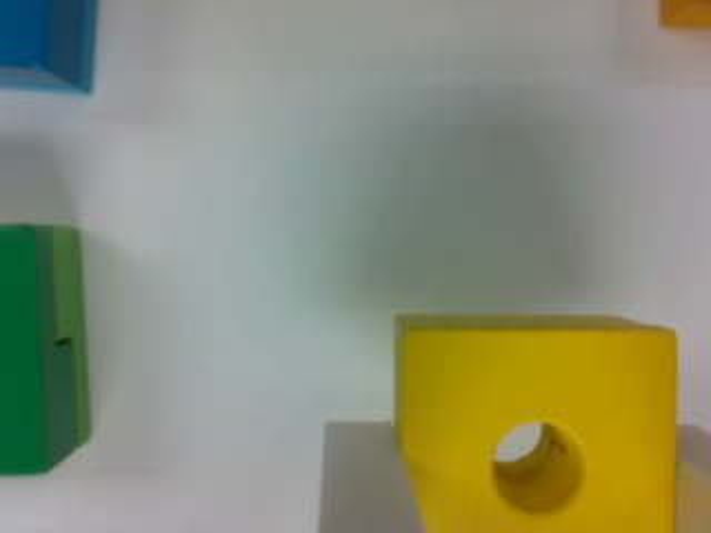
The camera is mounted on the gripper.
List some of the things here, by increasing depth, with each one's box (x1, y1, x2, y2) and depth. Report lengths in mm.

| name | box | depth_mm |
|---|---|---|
| blue block | [0, 0, 98, 93] | 159 |
| green block | [0, 227, 91, 475] | 163 |

